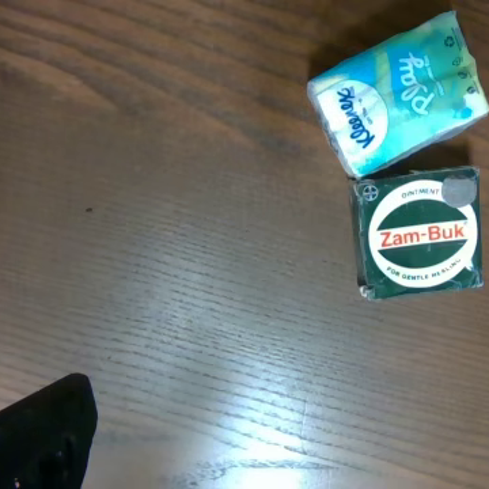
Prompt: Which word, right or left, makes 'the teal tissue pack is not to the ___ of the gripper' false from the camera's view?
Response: right

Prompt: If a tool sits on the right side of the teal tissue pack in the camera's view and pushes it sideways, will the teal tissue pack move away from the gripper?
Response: no

